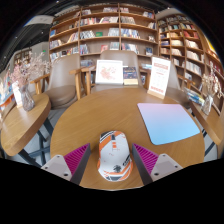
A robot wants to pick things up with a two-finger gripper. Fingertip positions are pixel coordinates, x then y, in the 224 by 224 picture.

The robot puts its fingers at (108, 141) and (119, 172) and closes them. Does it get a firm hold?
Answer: No

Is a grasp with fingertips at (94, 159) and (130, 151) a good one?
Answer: Yes

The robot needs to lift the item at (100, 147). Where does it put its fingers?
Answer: [[94, 155], [132, 154]]

